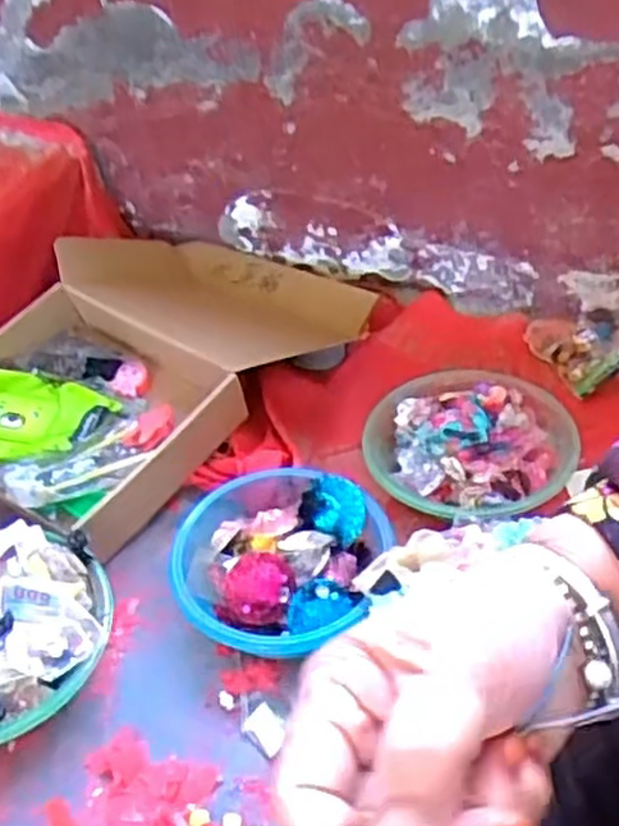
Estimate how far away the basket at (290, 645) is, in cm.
87.9
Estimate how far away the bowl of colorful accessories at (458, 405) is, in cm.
98.3
